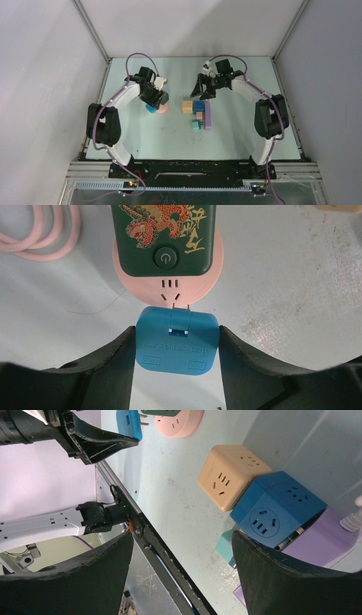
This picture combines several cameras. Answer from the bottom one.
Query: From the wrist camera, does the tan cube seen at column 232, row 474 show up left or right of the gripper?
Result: right
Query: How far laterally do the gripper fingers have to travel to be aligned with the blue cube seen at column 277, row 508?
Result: right 88 mm
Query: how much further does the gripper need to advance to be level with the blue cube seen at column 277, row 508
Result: 29 mm
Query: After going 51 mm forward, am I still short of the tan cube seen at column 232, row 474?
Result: yes
